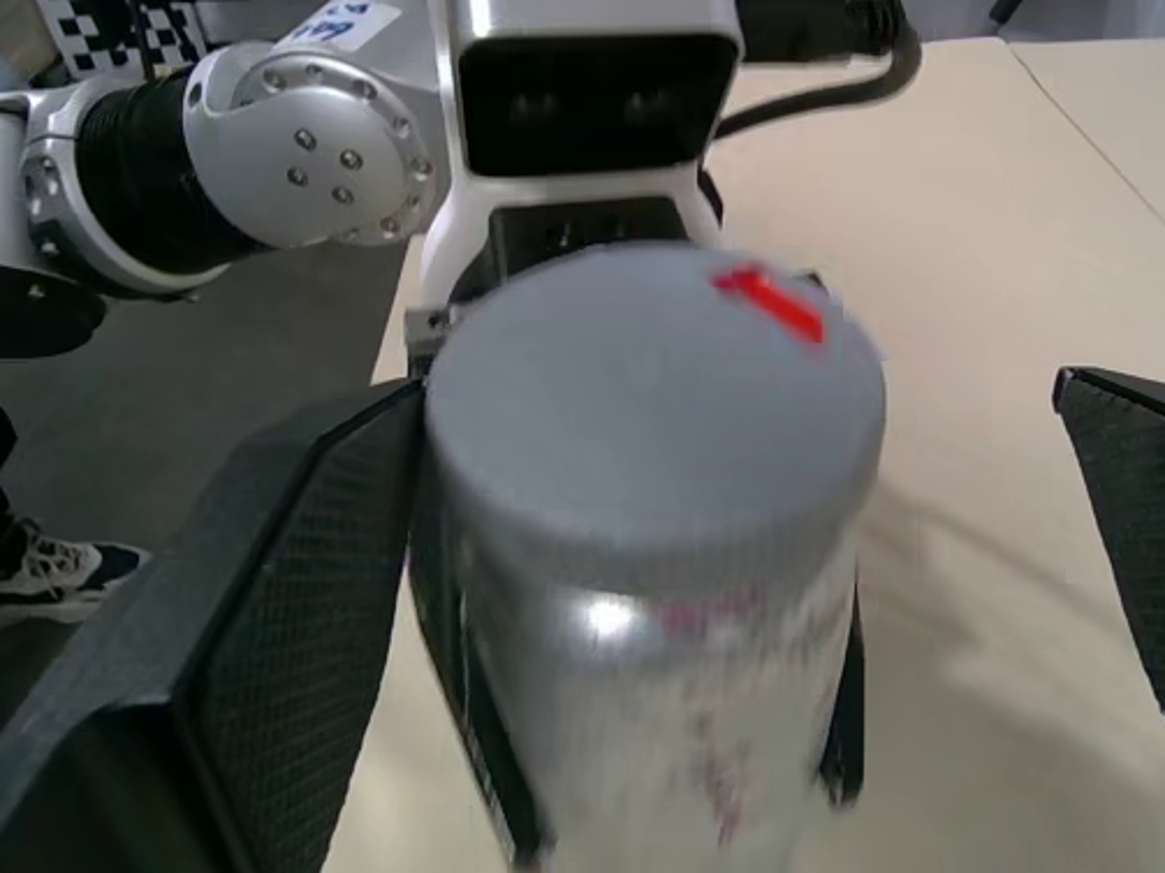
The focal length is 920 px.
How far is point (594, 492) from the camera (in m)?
0.082
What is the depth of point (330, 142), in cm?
22.8
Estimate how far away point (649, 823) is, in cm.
10.2
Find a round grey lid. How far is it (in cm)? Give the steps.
Location: (656, 417)
Edges: (429, 420), (883, 420)
Span in pixels = 883 - 429 = 454 px
True span ≈ 4.5 cm
Depth = focal length × true span / span in pixels = 920 × 4.5 / 454 = 9.1 cm
